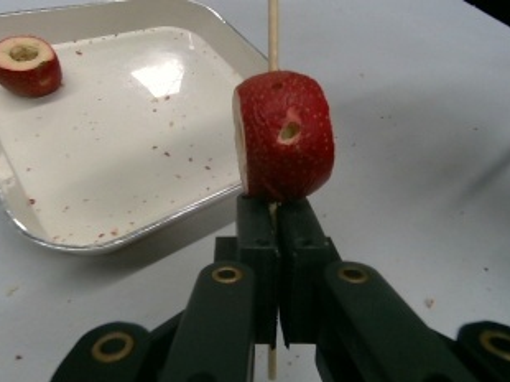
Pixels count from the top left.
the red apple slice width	1.9 centimeters
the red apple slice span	2.9 centimeters
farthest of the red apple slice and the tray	The tray
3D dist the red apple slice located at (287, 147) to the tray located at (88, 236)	9.7 centimeters
